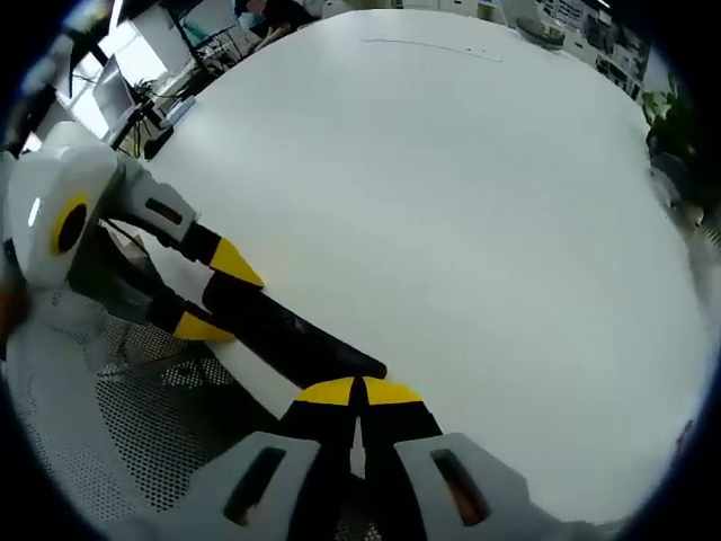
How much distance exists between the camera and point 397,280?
154 mm

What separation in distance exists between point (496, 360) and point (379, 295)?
8.9 centimetres

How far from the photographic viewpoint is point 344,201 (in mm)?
183

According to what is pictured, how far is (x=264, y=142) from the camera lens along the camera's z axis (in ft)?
0.775

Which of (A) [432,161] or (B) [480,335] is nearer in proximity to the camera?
(B) [480,335]

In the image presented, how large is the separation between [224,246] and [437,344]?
0.148 metres

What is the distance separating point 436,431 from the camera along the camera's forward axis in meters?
0.062

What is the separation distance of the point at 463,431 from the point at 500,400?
3.0 centimetres

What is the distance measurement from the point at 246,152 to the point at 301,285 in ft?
0.635

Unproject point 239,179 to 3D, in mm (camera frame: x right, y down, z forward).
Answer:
(-129, -99, 221)

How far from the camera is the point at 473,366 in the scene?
5.00 inches

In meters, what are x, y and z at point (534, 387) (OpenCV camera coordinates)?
(0.117, 0.077, 0.112)

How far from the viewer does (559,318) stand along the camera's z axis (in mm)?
122

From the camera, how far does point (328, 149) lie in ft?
0.682

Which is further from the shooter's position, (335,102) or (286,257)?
(335,102)

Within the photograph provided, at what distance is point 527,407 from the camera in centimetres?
10.8

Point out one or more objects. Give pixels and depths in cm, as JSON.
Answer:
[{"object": "remote", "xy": [293, 338], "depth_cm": 14.6}]

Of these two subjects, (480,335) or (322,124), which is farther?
(322,124)
